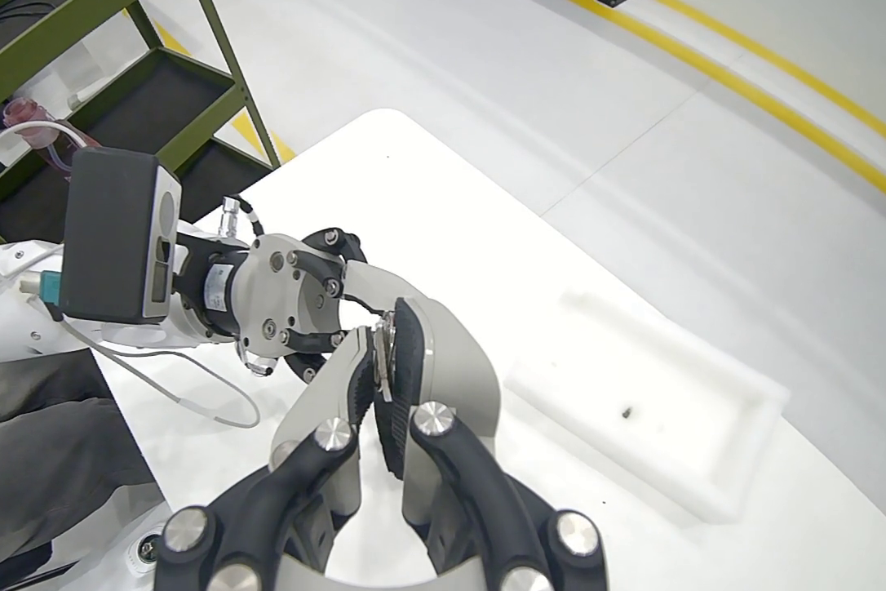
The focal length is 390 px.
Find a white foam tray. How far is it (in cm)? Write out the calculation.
Location: (672, 417)
Opposite edges: (544, 334), (757, 462)
Span in pixels = √((757 - 544)² + (462 - 334)²) = 249 px
Physical span ≈ 25.0 cm
Distance from the camera = focal length × physical span / span in pixels = 390 × 25.0 / 249 = 39.2 cm
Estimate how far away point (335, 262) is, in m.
0.21
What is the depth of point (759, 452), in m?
0.37
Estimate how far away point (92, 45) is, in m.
1.82
